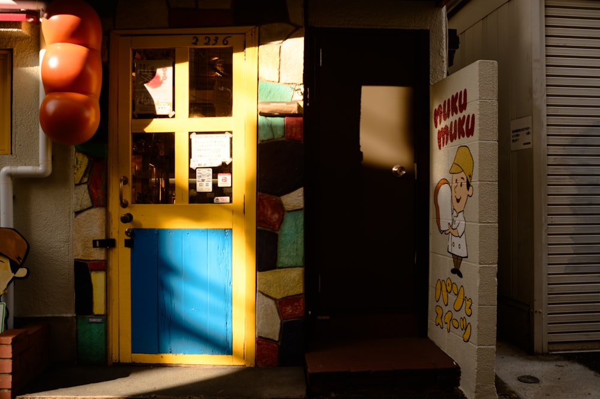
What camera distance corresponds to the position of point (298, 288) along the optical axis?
11.8 feet

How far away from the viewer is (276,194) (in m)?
3.62

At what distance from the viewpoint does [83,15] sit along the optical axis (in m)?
3.22

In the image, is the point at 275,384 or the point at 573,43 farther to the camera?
the point at 573,43

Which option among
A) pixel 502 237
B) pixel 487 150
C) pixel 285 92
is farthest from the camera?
pixel 502 237

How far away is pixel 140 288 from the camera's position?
12.1ft

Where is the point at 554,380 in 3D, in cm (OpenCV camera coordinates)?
(204, 145, 352)

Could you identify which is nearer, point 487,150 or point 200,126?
point 487,150

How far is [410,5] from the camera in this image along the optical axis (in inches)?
152

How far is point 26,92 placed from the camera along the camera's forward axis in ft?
12.1

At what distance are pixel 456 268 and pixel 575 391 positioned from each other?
1.29 meters

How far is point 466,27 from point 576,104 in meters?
1.65

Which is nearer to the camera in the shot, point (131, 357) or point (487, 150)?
point (487, 150)

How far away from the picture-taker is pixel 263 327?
3607 millimetres

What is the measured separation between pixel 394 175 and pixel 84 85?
256 centimetres

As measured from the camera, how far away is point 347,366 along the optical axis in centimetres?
323

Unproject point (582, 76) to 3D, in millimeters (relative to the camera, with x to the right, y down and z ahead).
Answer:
(2728, -1186, 4230)

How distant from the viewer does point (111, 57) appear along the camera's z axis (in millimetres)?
3727

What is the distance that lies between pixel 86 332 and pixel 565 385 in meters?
3.89

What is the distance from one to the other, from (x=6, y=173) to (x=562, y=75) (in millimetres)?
5029

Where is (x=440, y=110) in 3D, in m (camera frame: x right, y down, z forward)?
(1.17, -0.74, 3.65)

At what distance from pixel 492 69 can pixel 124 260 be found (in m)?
3.22

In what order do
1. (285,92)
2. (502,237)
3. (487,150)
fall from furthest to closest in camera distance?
(502,237) > (285,92) > (487,150)
